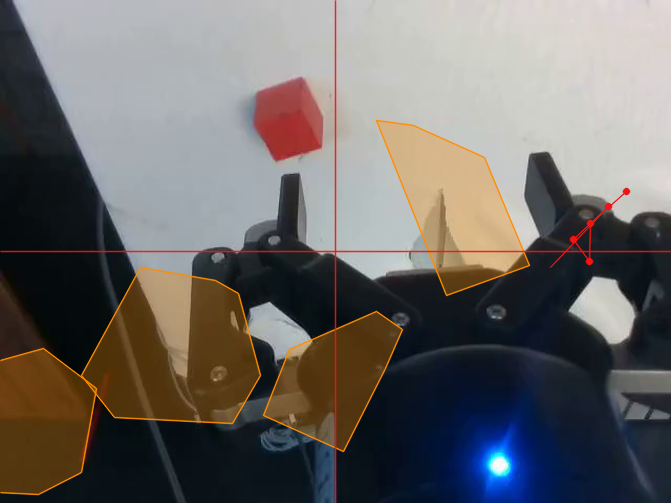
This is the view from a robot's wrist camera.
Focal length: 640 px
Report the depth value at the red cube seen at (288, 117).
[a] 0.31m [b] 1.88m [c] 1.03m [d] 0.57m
d

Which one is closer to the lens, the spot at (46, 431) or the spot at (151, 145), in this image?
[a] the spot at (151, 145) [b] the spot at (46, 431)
a

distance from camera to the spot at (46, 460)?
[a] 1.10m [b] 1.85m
a

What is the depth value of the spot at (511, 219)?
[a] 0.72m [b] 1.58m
a

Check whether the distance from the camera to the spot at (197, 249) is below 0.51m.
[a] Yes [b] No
b

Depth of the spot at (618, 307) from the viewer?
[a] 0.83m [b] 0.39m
a

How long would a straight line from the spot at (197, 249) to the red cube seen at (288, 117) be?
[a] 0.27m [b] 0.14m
a

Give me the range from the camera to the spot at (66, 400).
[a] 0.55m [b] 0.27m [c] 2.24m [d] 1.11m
d

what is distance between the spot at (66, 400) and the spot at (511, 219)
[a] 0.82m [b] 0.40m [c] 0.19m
a

